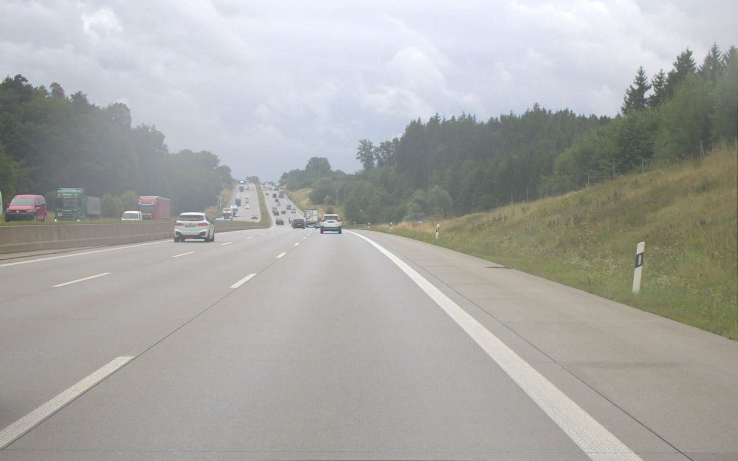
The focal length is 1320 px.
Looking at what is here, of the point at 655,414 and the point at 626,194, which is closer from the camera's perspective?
the point at 655,414

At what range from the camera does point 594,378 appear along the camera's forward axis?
40.1 feet

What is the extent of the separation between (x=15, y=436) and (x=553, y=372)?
220 inches

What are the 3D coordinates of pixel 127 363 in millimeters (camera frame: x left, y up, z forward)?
(2369, -1358, 13018)

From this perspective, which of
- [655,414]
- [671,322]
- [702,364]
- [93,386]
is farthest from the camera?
[671,322]

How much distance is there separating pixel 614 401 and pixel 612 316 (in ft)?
28.7

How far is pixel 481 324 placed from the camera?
18.0 m

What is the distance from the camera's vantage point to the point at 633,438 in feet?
29.0

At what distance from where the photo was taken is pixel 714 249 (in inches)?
1392

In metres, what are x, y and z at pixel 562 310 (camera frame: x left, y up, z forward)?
(-3.04, -1.31, 20.40)

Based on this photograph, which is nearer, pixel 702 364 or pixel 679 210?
pixel 702 364

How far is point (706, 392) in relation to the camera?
444 inches

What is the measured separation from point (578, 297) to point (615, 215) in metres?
33.7

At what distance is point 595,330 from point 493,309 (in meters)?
3.73

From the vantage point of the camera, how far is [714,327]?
17226mm

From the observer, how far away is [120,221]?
6286cm

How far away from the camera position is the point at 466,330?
17.0 meters

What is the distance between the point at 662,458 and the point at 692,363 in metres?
5.33

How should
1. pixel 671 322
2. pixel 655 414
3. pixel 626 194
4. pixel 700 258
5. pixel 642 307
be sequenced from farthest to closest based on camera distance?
pixel 626 194, pixel 700 258, pixel 642 307, pixel 671 322, pixel 655 414

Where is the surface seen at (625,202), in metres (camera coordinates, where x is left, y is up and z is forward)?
(-12.19, 1.09, 62.09)

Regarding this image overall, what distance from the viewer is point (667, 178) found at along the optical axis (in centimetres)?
6491

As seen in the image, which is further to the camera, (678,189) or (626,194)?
(626,194)

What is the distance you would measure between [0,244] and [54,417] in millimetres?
34165
